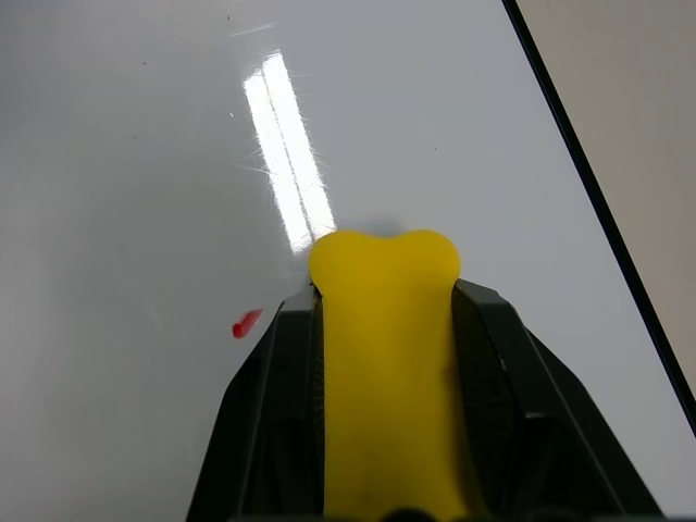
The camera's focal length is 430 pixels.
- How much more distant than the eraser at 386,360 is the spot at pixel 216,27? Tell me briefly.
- 1.4 in farther.
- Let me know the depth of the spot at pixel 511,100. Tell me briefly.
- 4.8 in.
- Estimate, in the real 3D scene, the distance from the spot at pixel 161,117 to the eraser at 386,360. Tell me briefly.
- Around 3.4 in.
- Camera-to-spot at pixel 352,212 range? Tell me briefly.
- I'd estimate 4.5 in.
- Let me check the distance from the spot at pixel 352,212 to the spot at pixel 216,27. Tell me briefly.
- They're about 2.6 in apart.
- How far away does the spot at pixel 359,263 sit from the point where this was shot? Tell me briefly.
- It's roughly 3.6 in from the lens.
